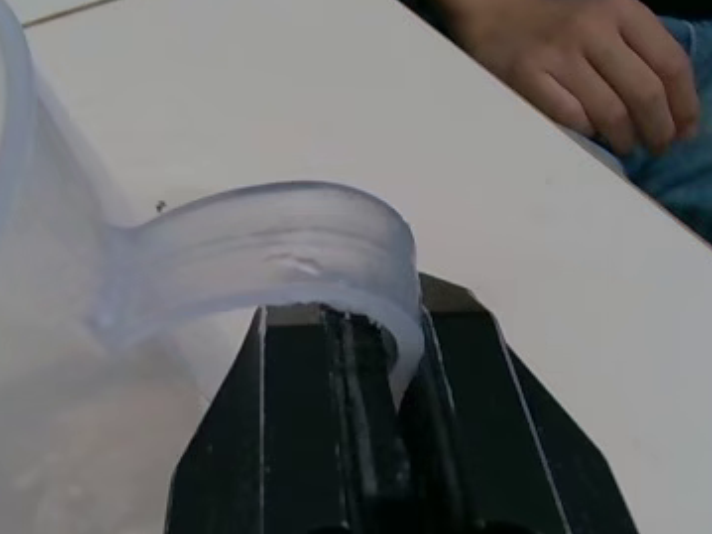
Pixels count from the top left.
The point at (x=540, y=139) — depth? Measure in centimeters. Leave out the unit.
26.5

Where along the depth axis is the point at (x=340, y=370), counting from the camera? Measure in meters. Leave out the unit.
0.069

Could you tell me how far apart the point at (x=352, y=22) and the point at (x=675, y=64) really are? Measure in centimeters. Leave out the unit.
24.7

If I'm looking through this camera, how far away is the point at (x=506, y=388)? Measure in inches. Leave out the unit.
2.7

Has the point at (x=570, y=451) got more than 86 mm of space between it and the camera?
no

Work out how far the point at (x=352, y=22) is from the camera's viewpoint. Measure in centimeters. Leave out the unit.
30.0

